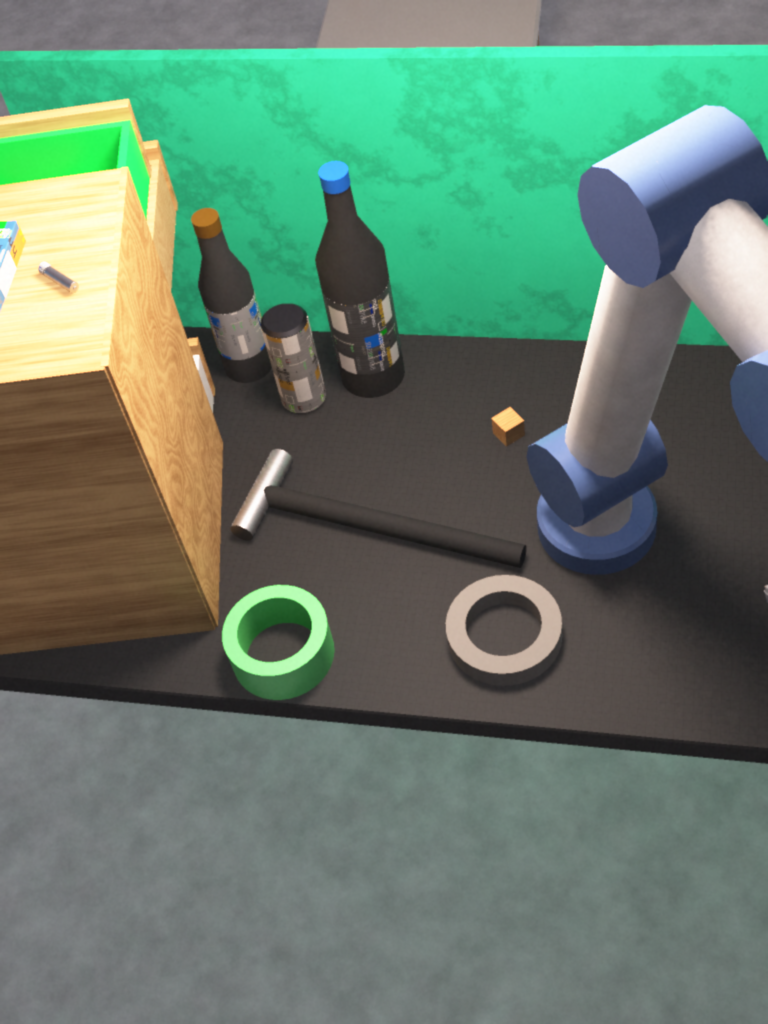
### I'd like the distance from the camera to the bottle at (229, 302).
About 1.51 metres

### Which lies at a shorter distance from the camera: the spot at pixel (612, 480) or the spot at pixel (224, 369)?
The spot at pixel (612, 480)

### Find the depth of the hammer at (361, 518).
About 1.44 metres

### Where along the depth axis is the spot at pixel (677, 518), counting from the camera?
About 1.42 metres

